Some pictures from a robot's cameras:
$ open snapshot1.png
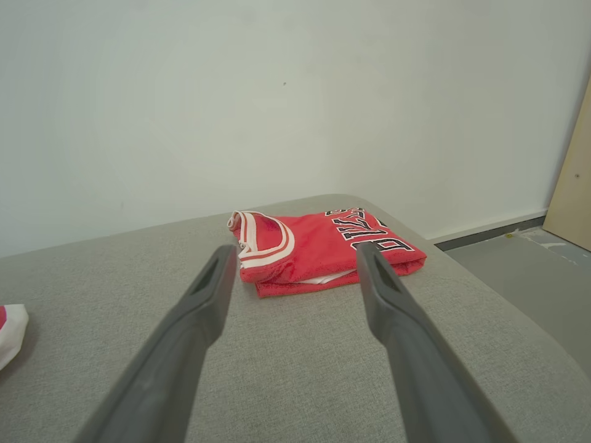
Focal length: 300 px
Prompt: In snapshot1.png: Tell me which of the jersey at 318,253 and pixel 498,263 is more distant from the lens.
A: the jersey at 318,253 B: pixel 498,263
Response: B: pixel 498,263

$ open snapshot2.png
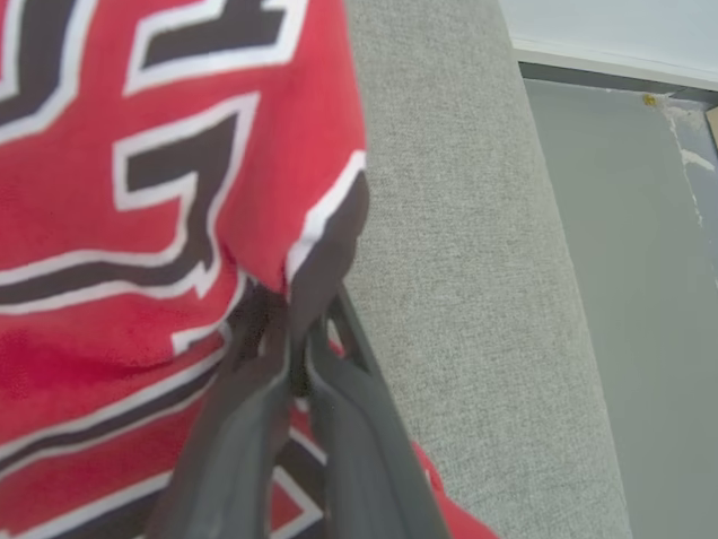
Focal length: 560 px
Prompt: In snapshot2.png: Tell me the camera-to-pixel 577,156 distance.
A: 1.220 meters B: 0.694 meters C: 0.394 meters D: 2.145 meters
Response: B: 0.694 meters

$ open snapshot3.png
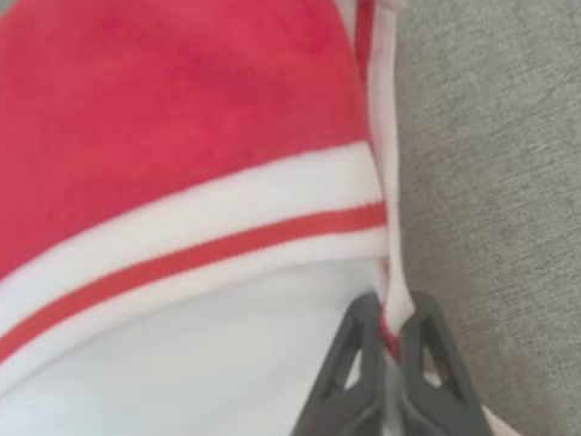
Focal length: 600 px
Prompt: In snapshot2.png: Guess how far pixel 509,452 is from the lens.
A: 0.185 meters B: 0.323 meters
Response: A: 0.185 meters

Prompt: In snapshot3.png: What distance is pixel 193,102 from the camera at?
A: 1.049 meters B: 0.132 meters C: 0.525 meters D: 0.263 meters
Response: B: 0.132 meters

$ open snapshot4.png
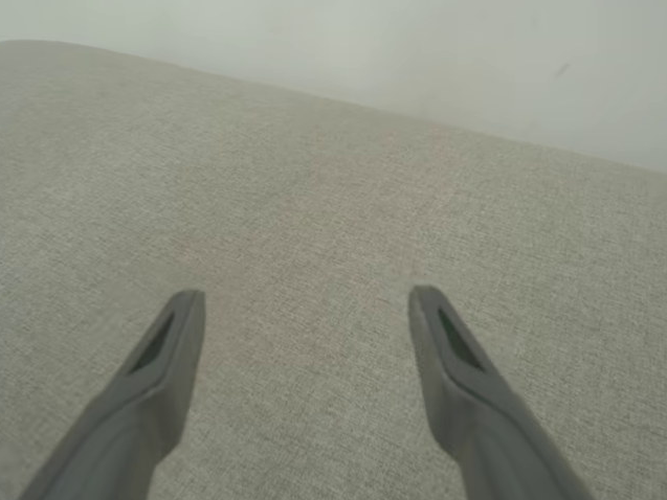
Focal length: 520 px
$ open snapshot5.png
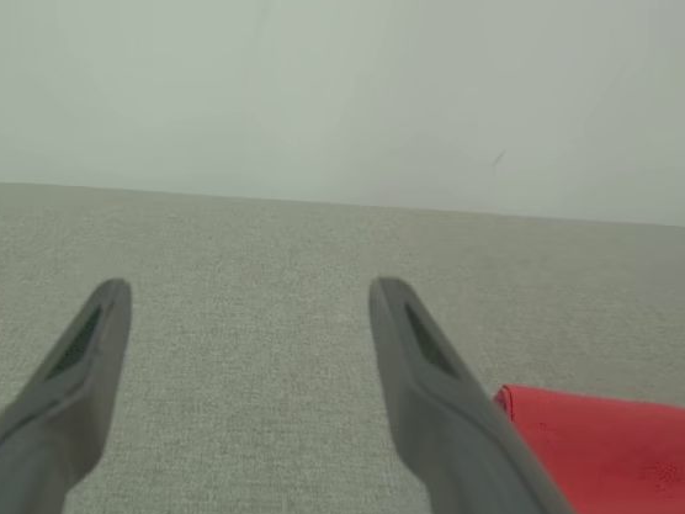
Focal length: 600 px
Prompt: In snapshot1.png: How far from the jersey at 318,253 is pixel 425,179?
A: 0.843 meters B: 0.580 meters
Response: B: 0.580 meters

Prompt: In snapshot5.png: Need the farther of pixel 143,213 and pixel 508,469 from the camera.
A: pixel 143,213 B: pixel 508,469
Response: A: pixel 143,213

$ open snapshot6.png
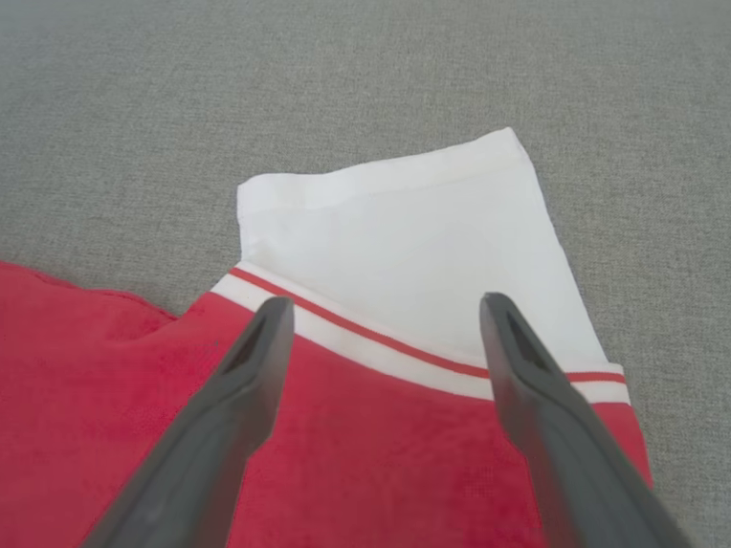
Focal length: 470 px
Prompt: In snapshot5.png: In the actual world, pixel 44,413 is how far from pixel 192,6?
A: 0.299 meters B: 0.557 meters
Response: B: 0.557 meters

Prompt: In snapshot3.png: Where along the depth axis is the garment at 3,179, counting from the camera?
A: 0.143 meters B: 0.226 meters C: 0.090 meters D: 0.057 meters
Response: A: 0.143 meters

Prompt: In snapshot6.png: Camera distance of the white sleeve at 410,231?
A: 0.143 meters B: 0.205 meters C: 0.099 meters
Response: B: 0.205 meters

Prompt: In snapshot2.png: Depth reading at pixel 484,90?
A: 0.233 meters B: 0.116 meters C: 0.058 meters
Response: A: 0.233 meters

